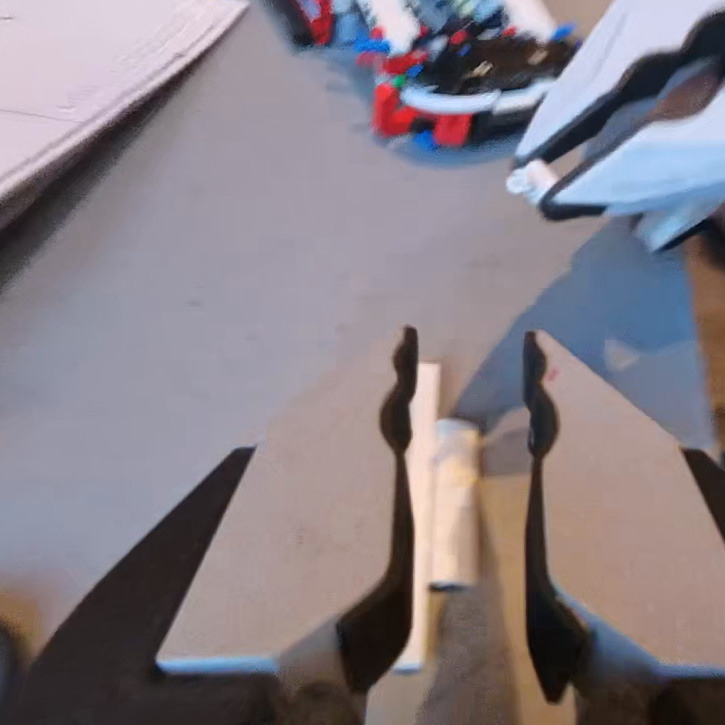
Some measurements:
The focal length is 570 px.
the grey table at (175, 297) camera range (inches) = 9.1
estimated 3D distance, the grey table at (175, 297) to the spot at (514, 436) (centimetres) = 13.6
